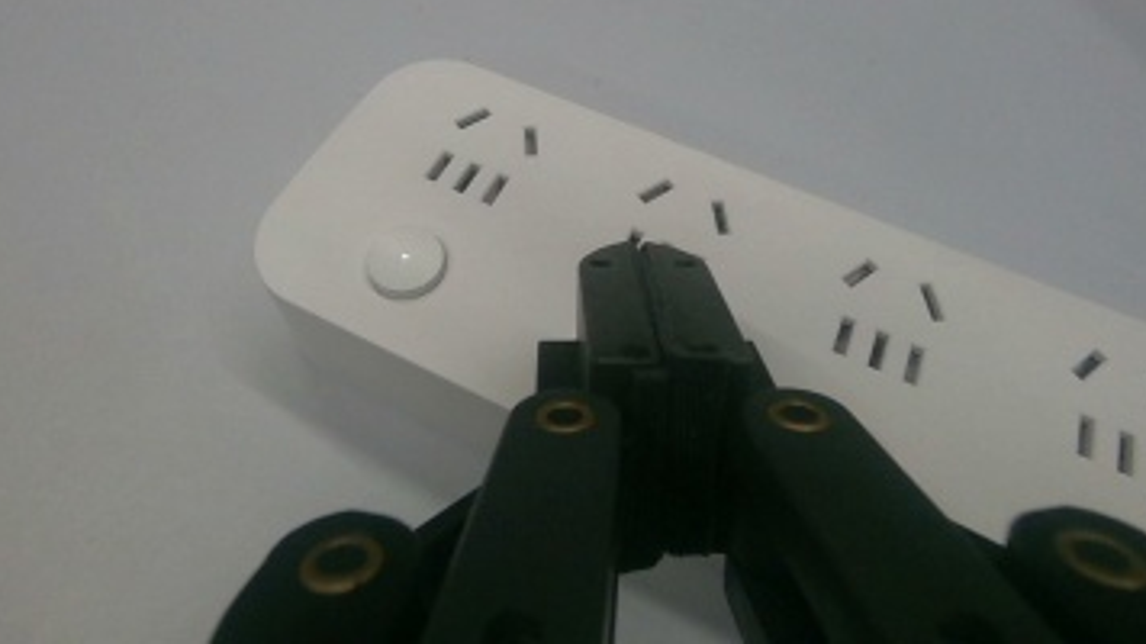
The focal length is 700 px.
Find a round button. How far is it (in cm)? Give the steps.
Pixel: (407, 255)
Edges: (368, 264), (445, 264)
Size in the image = 445 - 368 = 77 px
Real size ≈ 1.4 cm
Distance from the camera = focal length · real size / size in the image = 700 · 1.4 / 77 = 12.7 cm
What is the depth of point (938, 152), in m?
0.19
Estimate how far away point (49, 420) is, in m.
0.14
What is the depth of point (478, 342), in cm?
12.5
